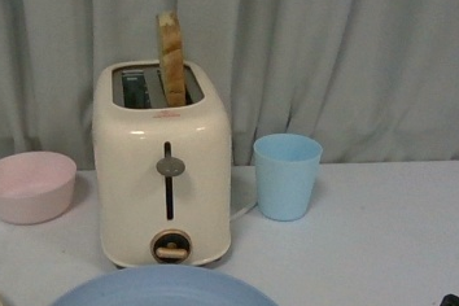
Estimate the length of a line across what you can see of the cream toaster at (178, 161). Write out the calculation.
True size ~ 12.5 cm
Endpoints: (96, 165), (229, 160)
Size in the image = sqrt((229 - 96)**2 + (165 - 160)**2) = 133 px
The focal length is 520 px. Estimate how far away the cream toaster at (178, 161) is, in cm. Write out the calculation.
Depth = focal length * true size / size in the image = 520 * 12.5 / 133 = 48.9 cm
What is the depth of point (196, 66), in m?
0.591
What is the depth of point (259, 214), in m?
0.625
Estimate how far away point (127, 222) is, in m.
0.491
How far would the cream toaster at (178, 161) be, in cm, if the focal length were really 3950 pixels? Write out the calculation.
Depth = focal length * true size / size in the image = 3950 * 12.5 / 133 = 371.2 cm
